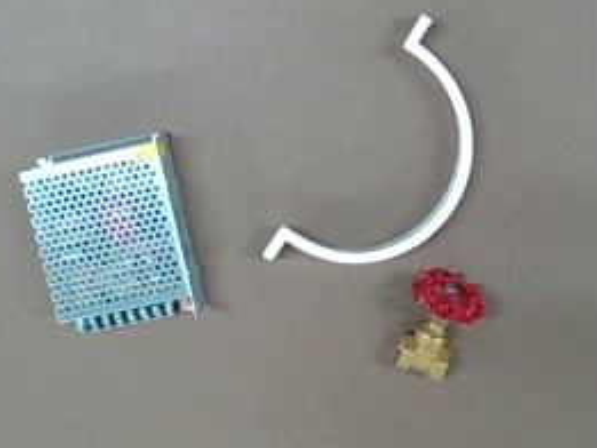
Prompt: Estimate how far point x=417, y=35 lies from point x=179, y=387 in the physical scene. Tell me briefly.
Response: Around 12.1 inches.

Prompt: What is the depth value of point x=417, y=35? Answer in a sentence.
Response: I'd say 23.2 inches.

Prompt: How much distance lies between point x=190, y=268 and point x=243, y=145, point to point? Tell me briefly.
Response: About 3.7 inches.

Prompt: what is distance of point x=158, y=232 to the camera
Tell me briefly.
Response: Close to 24.0 inches.

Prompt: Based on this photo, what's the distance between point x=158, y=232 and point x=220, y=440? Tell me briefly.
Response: Somewhere around 6.7 inches.

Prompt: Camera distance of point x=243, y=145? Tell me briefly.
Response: 24.8 inches.

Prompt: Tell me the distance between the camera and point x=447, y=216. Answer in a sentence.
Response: It's about 24.0 inches away.

